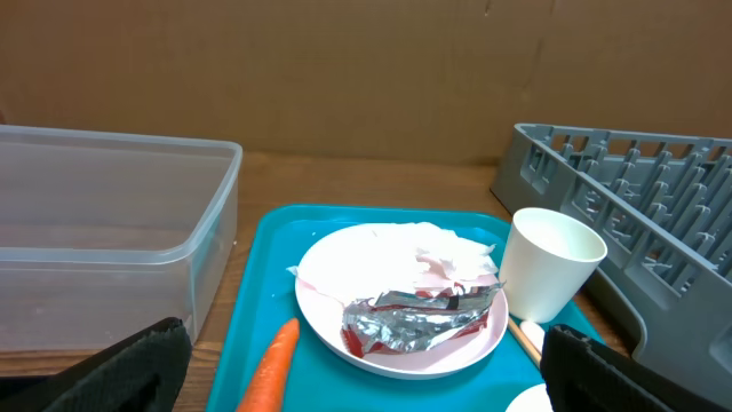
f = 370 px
The Euclidean distance from the gripper fingertips to the teal tray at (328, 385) is 7.4 in.
Centering the tool tip on the white plate at (438, 362) calls for a sideways translation of 2.1 in to the right.
The left/right gap between the gripper fingers and the crinkled red-and-silver foil wrapper measures 1.1 in to the right.
In image space, the end effector points at the white plate at (438, 362) after moving down.
Counting only the direction the gripper points, the crinkled red-and-silver foil wrapper is ahead of the jaw tips by 5.4 in.
